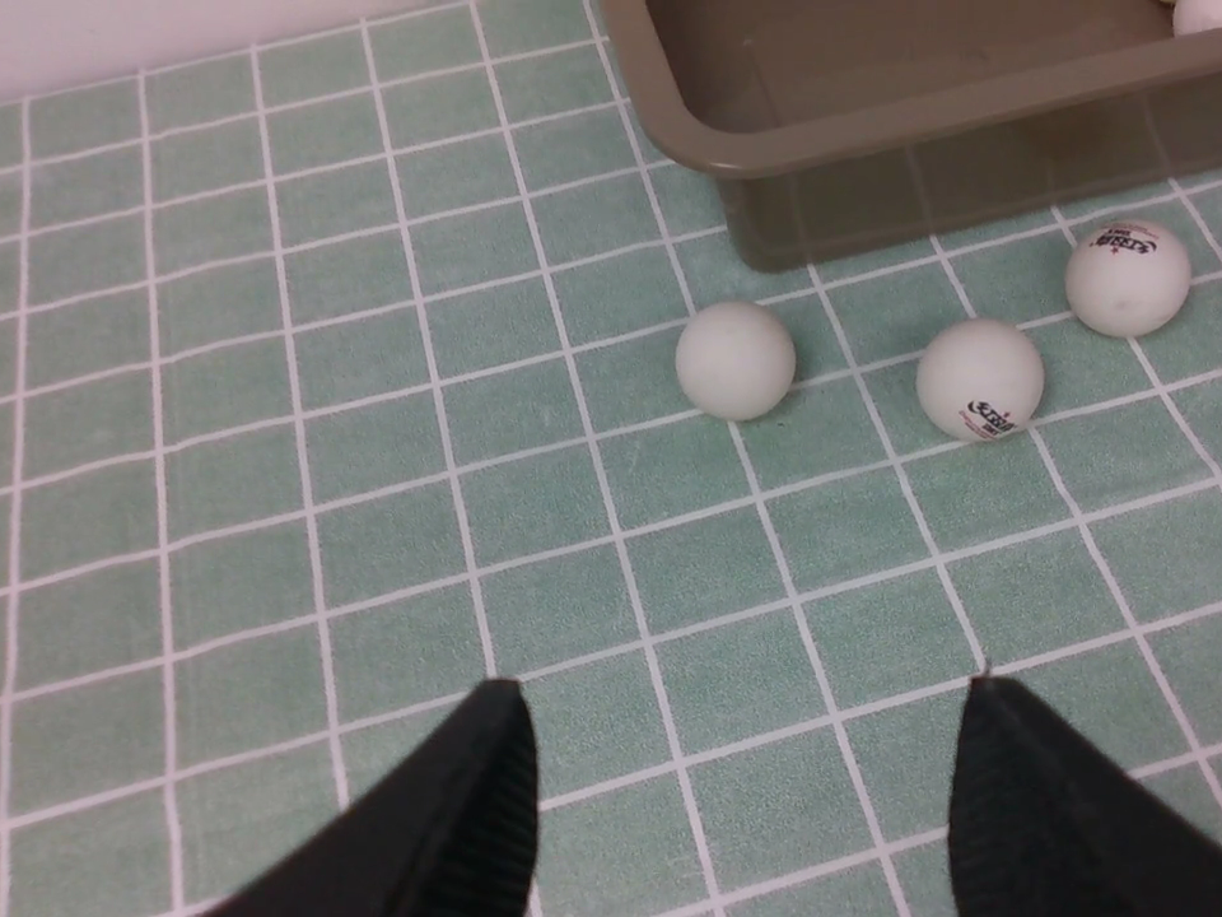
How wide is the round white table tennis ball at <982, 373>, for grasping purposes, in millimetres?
40 millimeters
